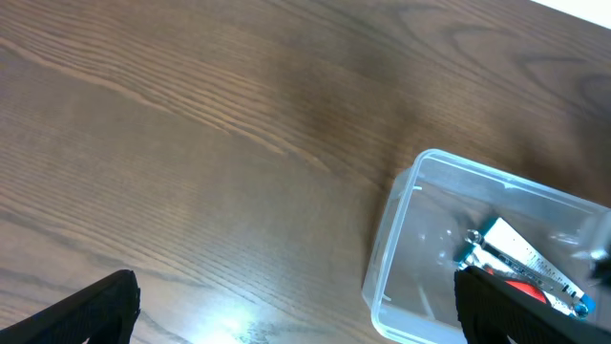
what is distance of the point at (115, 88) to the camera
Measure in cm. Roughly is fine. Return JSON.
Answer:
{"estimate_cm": 40}
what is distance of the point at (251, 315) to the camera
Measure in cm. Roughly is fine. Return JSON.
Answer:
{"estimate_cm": 36}
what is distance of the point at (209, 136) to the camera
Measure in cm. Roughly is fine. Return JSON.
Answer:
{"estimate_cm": 39}
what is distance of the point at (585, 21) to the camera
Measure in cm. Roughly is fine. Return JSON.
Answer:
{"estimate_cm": 46}
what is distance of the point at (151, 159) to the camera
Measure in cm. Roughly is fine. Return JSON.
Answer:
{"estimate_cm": 39}
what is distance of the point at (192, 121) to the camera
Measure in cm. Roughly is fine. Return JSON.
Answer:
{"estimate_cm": 40}
